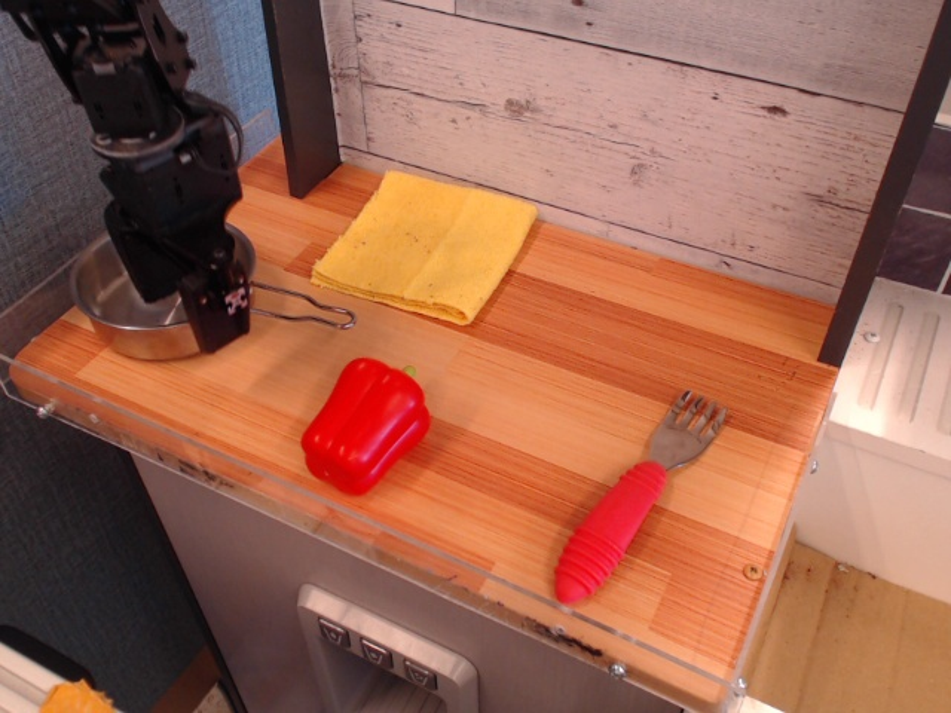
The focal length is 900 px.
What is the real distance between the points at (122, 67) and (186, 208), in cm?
7.2
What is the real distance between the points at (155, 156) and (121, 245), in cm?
7.8
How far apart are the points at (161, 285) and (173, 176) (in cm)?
9.4
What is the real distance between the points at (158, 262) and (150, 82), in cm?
12.1
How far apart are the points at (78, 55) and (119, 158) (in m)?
0.042
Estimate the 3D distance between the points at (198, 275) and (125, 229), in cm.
6.2
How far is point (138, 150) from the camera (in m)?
0.373
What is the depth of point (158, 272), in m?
0.468
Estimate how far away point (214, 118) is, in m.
0.399
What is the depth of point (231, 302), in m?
0.410
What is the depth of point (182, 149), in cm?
39.2
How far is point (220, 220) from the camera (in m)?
0.412
